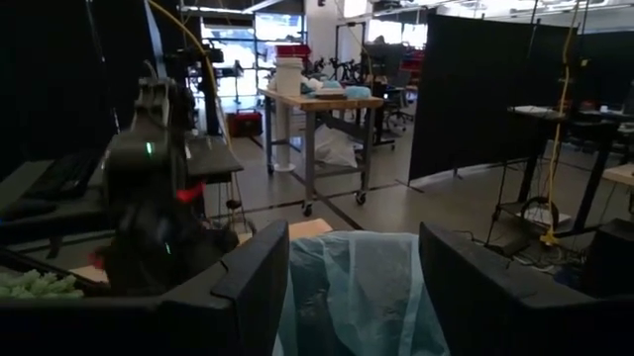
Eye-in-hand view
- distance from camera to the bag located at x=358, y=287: 328 millimetres
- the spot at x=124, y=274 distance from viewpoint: 364 millimetres
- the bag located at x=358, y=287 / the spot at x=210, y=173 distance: 833 millimetres
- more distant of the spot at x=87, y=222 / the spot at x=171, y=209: the spot at x=87, y=222
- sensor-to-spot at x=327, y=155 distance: 2949 millimetres
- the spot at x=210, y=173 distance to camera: 1043 millimetres
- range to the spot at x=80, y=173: 1061 millimetres
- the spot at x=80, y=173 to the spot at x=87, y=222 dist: 263 millimetres
